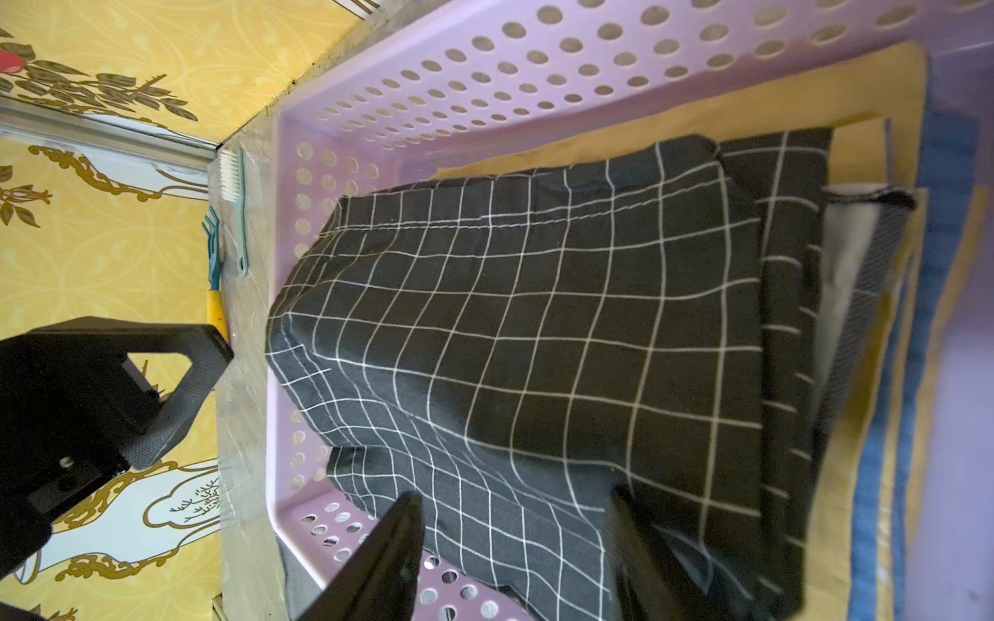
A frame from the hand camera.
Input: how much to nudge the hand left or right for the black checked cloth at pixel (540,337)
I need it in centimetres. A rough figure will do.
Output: right 1 cm
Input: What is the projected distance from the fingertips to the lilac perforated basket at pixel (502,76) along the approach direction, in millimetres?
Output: 113 mm
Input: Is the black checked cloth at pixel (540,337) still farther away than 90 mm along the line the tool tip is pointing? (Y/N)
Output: N
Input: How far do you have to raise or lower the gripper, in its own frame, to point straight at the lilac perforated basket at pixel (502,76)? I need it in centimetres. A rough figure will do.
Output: up 11 cm
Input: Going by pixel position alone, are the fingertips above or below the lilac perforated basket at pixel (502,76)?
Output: below
